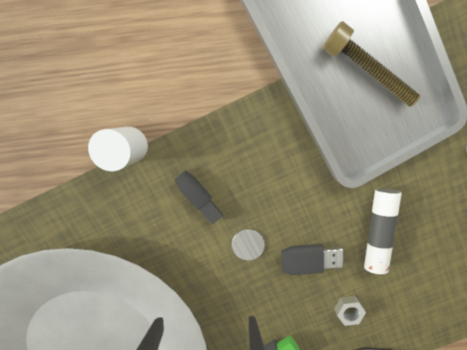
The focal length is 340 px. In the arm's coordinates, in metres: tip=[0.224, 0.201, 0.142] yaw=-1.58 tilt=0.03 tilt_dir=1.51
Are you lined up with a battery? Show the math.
Battery: at (382, 230)
Going straight down, the gripper lands at: (227, 217)
Offset right in the image: about 0.091 m
Offset up in the image: about -0.002 m
Image right, in the arm's axes = (cos(yaw), sin(yaw)) = (cos(-1.58), sin(-1.58)) = (-0.009, -1.000)
Image up, in the arm's axes = (-sin(yaw), cos(yaw)) = (1.000, -0.009)
Move = offset right * image right + offset up * image up = 0.091 * (-0.009, -1.000) + (-0.002) * (1.000, -0.009) = (-0.003, -0.091) m
Goal = tip + move = (0.224, 0.201) + (-0.003, -0.091) = (0.221, 0.110) m
Distance to move = sqrt((-0.003)^2 + (-0.091)^2) = 0.091 m
Lined up (within 0.02 m)? 0.091 >= 0.02, so no
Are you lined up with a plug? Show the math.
Plug: at (198, 196)
Going straight down, the gripper lands at: (227, 217)
Offset right in the image: about -0.015 m
Offset up in the image: about 0.016 m
Image right, in the arm's axes = (cos(yaw), sin(yaw)) = (cos(-1.58), sin(-1.58)) = (-0.009, -1.000)
Image up, in the arm's axes = (-sin(yaw), cos(yaw)) = (1.000, -0.009)
Move = offset right * image right + offset up * image up = -0.015 * (-0.009, -1.000) + 0.016 * (1.000, -0.009) = (0.016, 0.015) m
Goal = tip + move = (0.224, 0.201) + (0.016, 0.015) = (0.240, 0.216) m
Distance to move = sqrt(0.016^2 + 0.015^2) = 0.022 m
Lined up (within 0.02 m)? 0.022 >= 0.02, so no
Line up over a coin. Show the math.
Coin: at (248, 244)
Going straight down, the gripper lands at: (227, 217)
Offset right in the image: about 0.013 m
Offset up in the image: about -0.017 m
Image right, in the arm's axes = (cos(yaw), sin(yaw)) = (cos(-1.58), sin(-1.58)) = (-0.009, -1.000)
Image up, in the arm's axes = (-sin(yaw), cos(yaw)) = (1.000, -0.009)
Move = offset right * image right + offset up * image up = 0.013 * (-0.009, -1.000) + (-0.017) * (1.000, -0.009) = (-0.017, -0.013) m
Goal = tip + move = (0.224, 0.201) + (-0.017, -0.013) = (0.207, 0.188) m
Distance to move = sqrt((-0.017)^2 + (-0.013)^2) = 0.021 m
Lined up already (within 0.02 m)? 0.021 >= 0.02, so no
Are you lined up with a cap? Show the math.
Cap: at (117, 148)
Going straight down, the gripper lands at: (227, 217)
Offset right in the image: about -0.051 m
Offset up in the image: about 0.045 m
Image right, in the arm's axes = (cos(yaw), sin(yaw)) = (cos(-1.58), sin(-1.58)) = (-0.009, -1.000)
Image up, in the arm's axes = (-sin(yaw), cos(yaw)) = (1.000, -0.009)
Move = offset right * image right + offset up * image up = -0.051 * (-0.009, -1.000) + 0.045 * (1.000, -0.009) = (0.045, 0.051) m
Goal = tip + move = (0.224, 0.201) + (0.045, 0.051) = (0.269, 0.252) m
Distance to move = sqrt(0.045^2 + 0.051^2) = 0.068 m
Lined up (within 0.02 m)? 0.068 >= 0.02, so no
